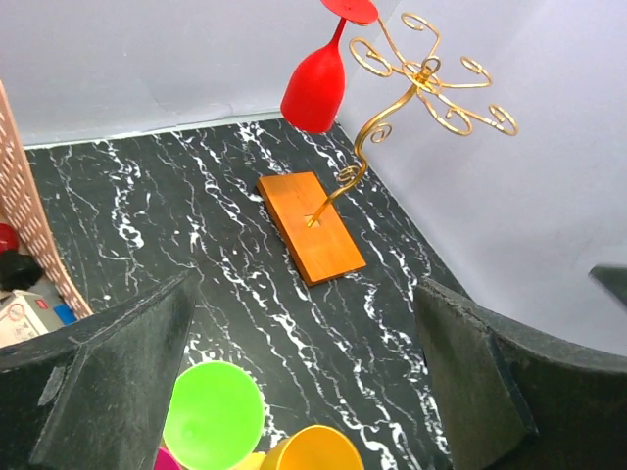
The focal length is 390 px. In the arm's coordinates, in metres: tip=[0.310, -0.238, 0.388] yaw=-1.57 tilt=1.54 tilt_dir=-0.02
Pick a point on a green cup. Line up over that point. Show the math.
Green cup: at (214, 421)
Where the gripper would land: (183, 414)
Error right in the image ≈ 0.027 m
Error up in the image ≈ -0.001 m
Image right, in the arm's axes = (cos(yaw), sin(yaw)) = (cos(-1.57), sin(-1.57)) = (0.001, -1.000)
Image up, in the arm's axes = (-sin(yaw), cos(yaw)) = (1.000, 0.001)
Move = error right · image right + error up · image up = 0.027 · (0.001, -1.000) + (-0.001) · (1.000, 0.001) = (-0.001, -0.027) m
New position = tip + move = (0.310, -0.238) + (-0.001, -0.027) = (0.309, -0.265) m
Distance to move = √((-0.001)² + (-0.027)²) = 0.027 m
Lined up before the move (within 0.02 m)? 0.027 ≥ 0.02, so no
